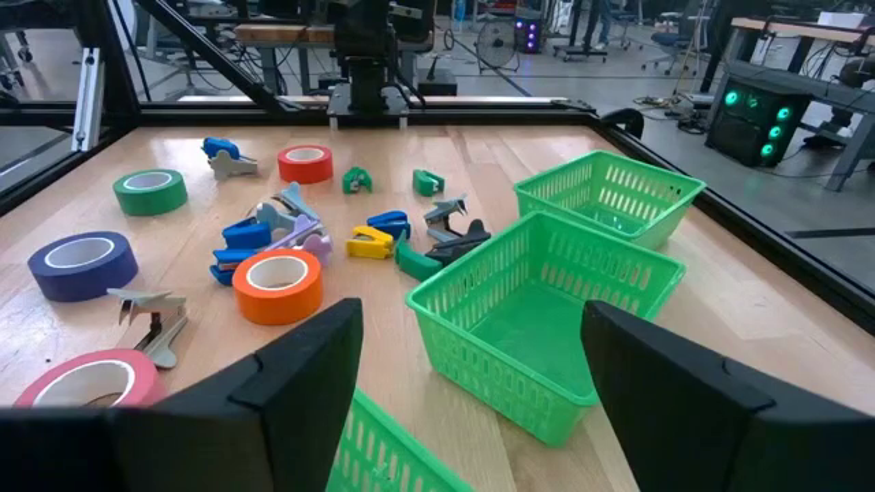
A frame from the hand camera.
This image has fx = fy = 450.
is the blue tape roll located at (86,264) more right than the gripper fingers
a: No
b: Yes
a
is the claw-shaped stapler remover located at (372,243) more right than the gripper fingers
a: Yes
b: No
b
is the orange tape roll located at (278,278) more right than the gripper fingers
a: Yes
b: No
b
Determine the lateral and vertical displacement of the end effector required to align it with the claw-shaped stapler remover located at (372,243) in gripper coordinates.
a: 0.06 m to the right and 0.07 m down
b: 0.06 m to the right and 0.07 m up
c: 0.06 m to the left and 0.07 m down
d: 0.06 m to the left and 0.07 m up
c
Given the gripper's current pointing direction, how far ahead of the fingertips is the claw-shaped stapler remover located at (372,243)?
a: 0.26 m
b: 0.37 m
a
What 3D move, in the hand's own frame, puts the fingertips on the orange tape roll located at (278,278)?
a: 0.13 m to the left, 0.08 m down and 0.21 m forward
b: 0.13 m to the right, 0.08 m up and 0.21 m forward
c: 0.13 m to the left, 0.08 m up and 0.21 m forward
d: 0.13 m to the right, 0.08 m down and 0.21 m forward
a
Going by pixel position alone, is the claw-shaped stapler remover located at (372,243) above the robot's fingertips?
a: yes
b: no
a
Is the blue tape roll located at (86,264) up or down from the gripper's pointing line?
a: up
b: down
b
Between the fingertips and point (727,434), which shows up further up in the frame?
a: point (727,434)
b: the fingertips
b
